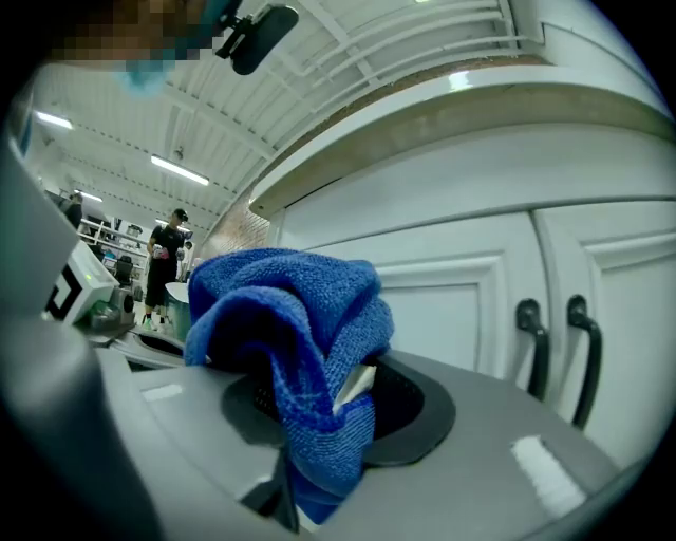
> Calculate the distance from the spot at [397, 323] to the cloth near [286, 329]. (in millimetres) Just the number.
88
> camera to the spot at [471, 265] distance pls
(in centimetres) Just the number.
9.4
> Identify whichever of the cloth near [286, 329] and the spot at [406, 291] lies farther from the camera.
spot at [406, 291]
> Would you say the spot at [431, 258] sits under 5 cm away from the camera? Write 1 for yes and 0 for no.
0
